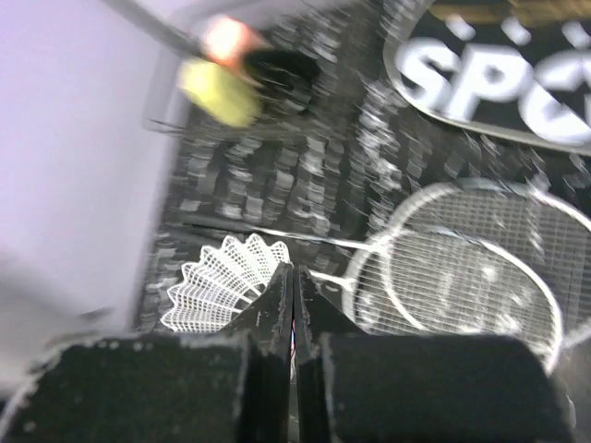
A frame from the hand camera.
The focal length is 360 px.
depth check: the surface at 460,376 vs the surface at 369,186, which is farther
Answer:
the surface at 369,186
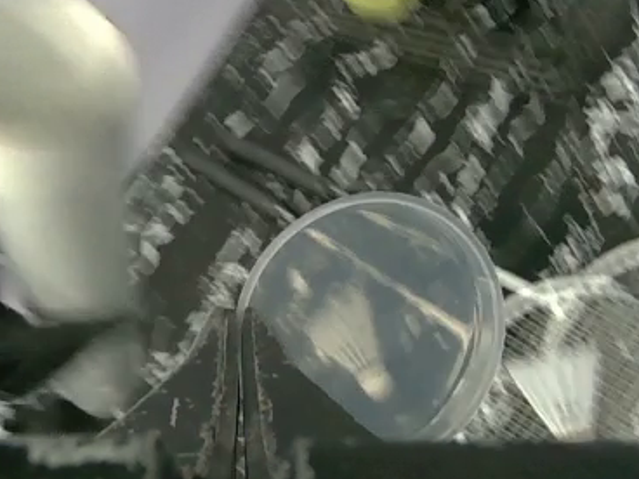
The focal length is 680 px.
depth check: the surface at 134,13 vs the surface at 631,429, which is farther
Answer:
the surface at 134,13
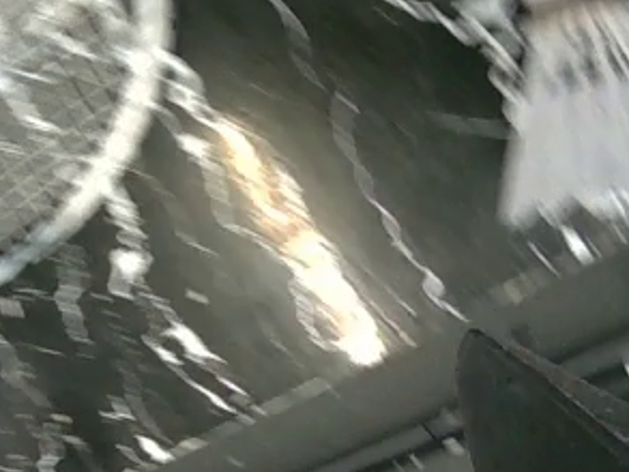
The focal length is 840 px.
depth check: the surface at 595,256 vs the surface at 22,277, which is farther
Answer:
the surface at 22,277
